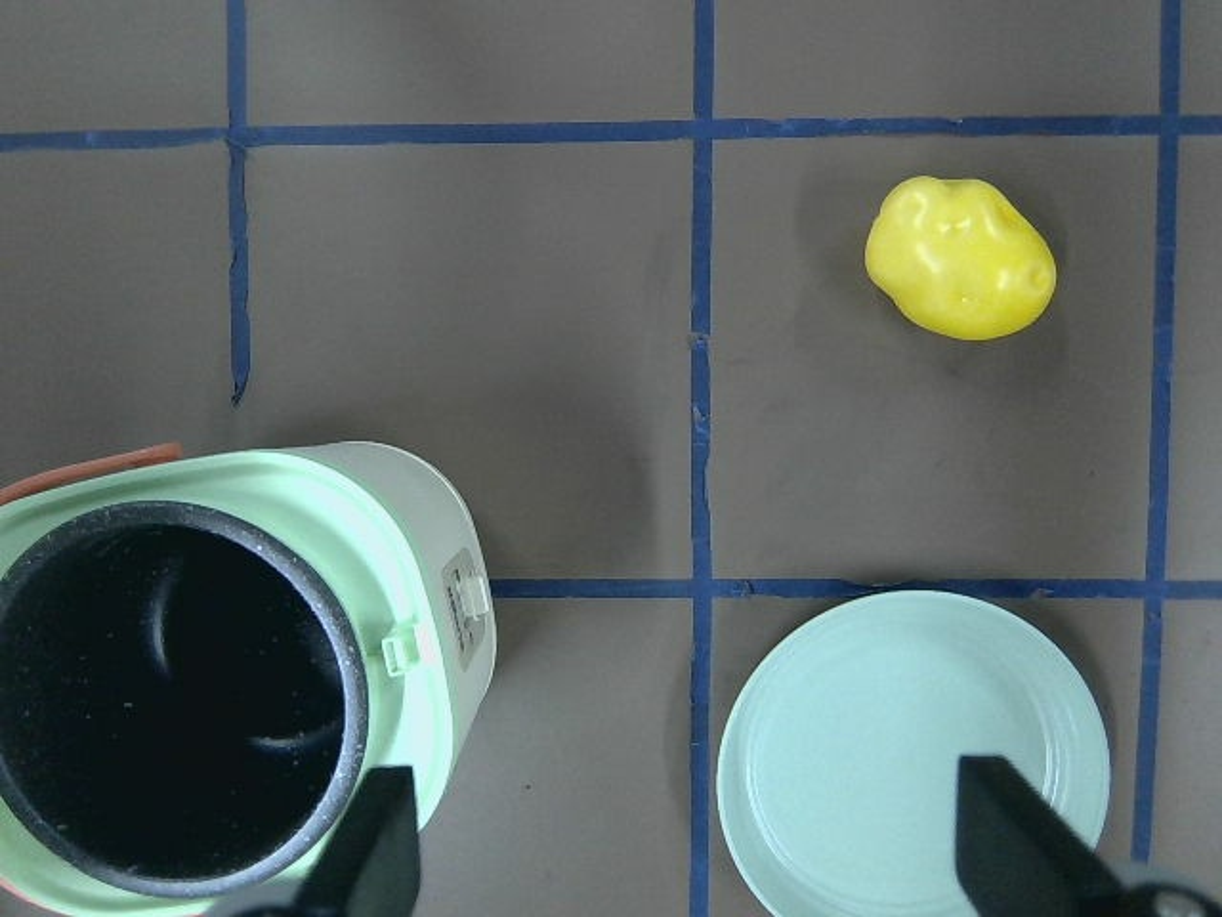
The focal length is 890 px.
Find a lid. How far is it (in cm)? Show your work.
Pixel: (850, 726)
Opposite edges: (720, 754), (1108, 754)
Apparent size = 1108 - 720 = 388 px
Physical size ≈ 20.0 cm
Depth = focal length * physical size / apparent size = 890 * 20.0 / 388 = 45.9 cm
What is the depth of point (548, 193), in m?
0.464
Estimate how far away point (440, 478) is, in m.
0.433
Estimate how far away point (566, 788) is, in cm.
48.7
